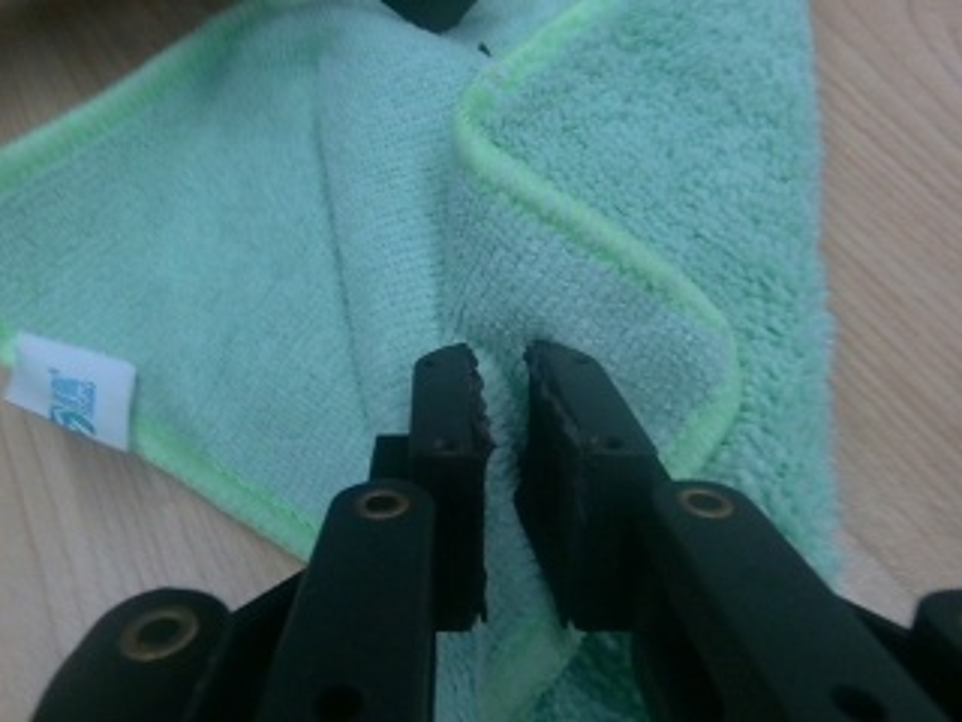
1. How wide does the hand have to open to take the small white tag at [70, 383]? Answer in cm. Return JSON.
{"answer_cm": 1.5}
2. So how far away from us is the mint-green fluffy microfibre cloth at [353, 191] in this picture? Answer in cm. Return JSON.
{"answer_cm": 13.0}
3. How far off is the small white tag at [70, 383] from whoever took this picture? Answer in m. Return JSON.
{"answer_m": 0.117}
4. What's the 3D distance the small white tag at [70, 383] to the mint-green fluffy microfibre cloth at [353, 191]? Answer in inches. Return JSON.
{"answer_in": 2.5}
